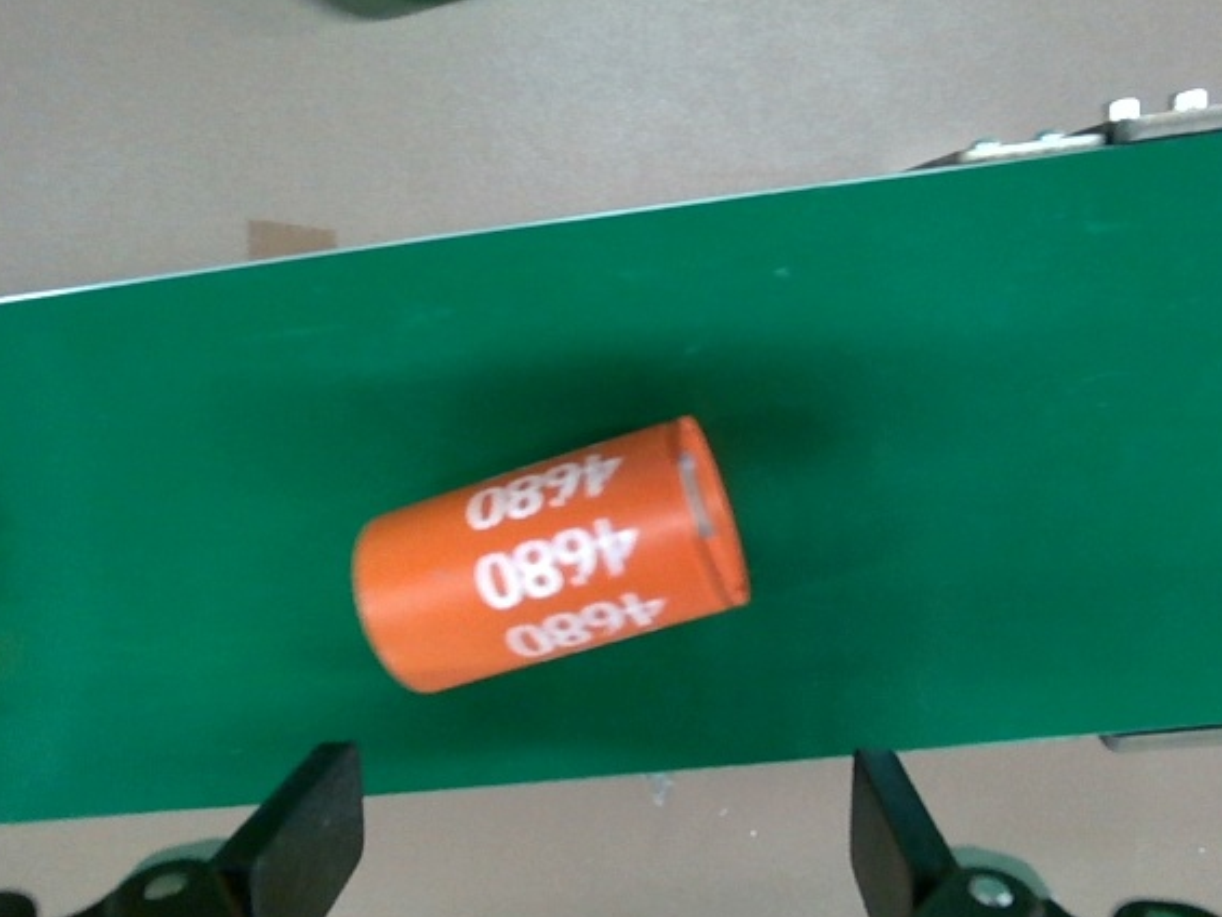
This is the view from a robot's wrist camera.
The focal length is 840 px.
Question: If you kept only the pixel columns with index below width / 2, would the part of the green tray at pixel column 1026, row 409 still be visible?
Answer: no

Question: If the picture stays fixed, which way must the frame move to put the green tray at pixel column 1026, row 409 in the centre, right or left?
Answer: right

